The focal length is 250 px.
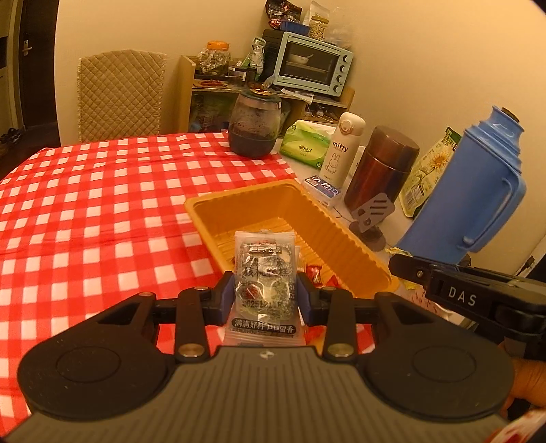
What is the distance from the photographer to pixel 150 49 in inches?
40.28

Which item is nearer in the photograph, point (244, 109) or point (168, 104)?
point (244, 109)

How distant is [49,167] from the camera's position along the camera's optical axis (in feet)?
1.44

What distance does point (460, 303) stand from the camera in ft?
0.35

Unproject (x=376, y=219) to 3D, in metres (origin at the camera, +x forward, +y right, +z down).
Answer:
(0.445, 0.207, 0.008)

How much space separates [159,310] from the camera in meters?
0.09

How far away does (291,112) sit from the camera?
4.203 feet

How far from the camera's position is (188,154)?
58.8 centimetres

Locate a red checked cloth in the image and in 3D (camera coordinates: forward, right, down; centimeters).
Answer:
(102,204), at (39.9, -29.9, -1.9)

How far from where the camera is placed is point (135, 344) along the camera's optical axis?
5.7 centimetres

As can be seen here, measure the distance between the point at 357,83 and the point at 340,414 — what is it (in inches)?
59.53

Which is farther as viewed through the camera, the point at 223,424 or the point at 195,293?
the point at 195,293

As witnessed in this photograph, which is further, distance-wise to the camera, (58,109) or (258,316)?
(58,109)

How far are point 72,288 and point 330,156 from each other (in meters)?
0.58

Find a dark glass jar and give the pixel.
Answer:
(254, 126)

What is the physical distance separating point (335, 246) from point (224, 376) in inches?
14.55

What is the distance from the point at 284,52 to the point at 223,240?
1084mm

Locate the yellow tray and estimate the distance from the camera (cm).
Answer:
(328,222), 40.9 cm

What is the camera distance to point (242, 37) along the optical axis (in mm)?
1176

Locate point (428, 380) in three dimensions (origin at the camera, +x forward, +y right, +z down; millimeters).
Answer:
(41, 38, 39)
